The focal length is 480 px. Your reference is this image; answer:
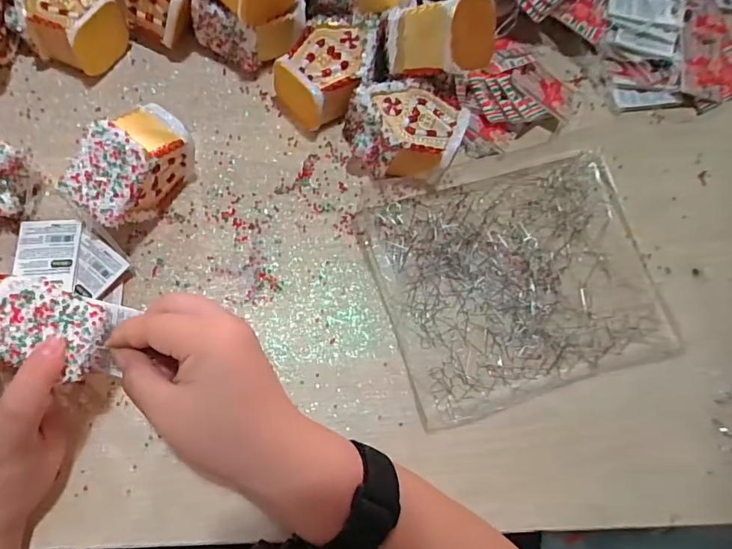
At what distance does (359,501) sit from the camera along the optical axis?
25.1 cm

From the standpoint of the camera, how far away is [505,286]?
0.381 meters

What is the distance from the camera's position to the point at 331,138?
15.53 inches

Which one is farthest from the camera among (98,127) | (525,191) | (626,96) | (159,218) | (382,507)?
(626,96)

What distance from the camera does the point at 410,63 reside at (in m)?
0.361

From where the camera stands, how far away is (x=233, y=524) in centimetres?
29.0

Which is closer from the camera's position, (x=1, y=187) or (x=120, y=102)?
(x=1, y=187)

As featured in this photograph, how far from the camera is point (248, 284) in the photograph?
1.134ft

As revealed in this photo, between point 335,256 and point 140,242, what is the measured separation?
0.146m

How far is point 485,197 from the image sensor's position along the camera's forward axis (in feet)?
1.311

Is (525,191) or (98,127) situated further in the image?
(525,191)

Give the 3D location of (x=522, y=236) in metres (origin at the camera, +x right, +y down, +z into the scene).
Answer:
(0.115, -0.027, 0.394)

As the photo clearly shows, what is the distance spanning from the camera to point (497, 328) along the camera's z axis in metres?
0.371

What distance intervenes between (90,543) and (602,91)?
20.55 inches

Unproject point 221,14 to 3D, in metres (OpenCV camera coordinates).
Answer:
(-0.108, -0.189, 0.356)

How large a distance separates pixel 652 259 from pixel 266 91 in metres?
0.330

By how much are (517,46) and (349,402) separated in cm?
31.6

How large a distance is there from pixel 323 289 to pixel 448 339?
98 millimetres

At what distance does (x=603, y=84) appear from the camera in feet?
1.487

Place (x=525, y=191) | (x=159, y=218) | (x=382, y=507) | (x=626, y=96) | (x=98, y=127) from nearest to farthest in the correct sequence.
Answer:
(x=382, y=507) → (x=98, y=127) → (x=159, y=218) → (x=525, y=191) → (x=626, y=96)

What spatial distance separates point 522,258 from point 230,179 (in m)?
0.231

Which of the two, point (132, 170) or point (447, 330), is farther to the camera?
point (447, 330)

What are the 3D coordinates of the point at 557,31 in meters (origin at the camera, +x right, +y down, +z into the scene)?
(0.158, -0.206, 0.460)
